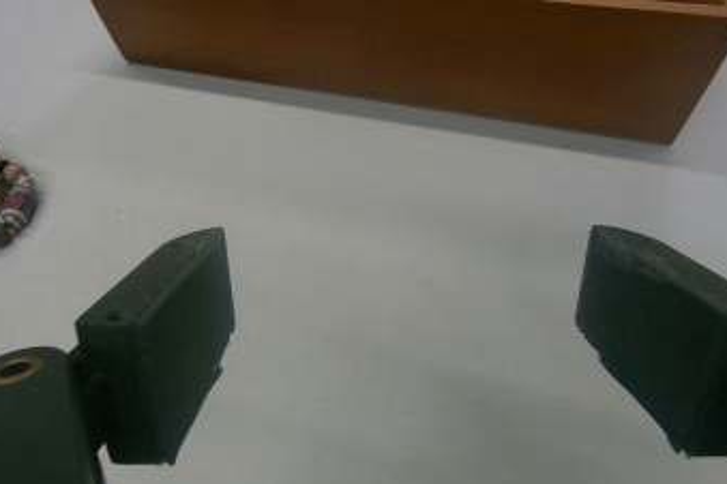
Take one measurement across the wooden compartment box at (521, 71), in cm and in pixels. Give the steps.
True span ≈ 21.6 cm
Edges: (194, 71), (715, 71)
Span in the image = 715 - 194 = 521 px
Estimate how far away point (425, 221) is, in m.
0.170
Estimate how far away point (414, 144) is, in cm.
19.2
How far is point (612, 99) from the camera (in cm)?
17.4
